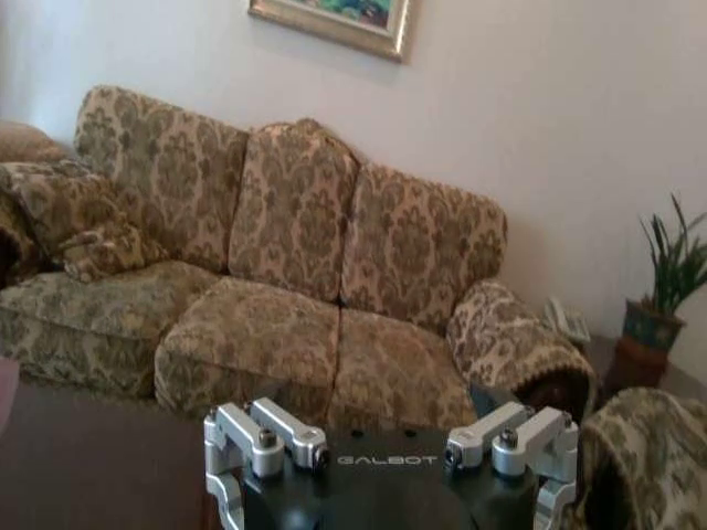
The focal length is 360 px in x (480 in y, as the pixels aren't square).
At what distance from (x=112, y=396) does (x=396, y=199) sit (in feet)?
4.064

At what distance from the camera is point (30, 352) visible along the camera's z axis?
3.605 feet

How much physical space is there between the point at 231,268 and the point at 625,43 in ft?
7.204

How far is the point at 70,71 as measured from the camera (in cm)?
186.7

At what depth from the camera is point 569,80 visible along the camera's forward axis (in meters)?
1.897

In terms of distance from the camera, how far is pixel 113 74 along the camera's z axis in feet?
6.131

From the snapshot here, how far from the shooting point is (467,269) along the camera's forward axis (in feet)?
5.614

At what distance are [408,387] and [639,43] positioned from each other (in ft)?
6.177

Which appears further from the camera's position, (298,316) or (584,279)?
(584,279)

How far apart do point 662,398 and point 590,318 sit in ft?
3.967

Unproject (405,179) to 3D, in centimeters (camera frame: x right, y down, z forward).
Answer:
(23.5, -32.9, 171.9)

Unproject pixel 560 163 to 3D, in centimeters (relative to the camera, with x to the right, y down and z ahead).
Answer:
(112.3, -44.2, 196.6)

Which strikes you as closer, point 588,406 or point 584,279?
point 588,406

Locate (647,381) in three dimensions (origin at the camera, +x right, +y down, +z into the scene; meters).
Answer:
(1.339, 0.383, 1.637)

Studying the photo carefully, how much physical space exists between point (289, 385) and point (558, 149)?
68.36 inches

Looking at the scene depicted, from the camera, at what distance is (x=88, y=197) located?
1391mm

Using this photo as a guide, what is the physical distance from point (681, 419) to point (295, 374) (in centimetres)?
108.2

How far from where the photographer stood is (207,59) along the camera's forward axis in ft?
6.111

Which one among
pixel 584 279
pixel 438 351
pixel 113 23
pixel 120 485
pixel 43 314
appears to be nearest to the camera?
pixel 120 485

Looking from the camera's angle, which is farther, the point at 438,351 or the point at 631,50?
the point at 631,50

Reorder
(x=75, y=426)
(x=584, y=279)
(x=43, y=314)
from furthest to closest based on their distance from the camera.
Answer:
(x=584, y=279) → (x=43, y=314) → (x=75, y=426)

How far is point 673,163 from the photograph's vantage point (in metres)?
1.976

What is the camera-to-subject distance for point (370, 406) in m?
1.141
